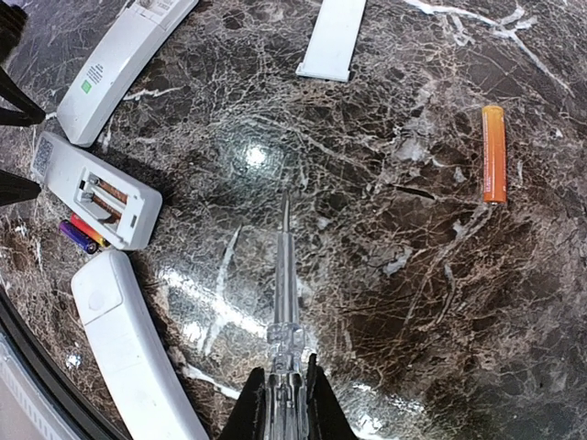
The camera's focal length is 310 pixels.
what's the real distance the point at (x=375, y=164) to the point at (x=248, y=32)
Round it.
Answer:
Estimated: 11 centimeters.
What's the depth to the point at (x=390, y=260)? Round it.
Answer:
13 centimeters.
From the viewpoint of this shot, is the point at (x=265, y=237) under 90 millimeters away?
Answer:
No.
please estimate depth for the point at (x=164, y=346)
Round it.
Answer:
Its depth is about 16 centimeters.
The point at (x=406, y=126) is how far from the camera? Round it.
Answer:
Its depth is about 13 centimeters.
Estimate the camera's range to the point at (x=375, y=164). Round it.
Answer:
Around 13 centimeters.
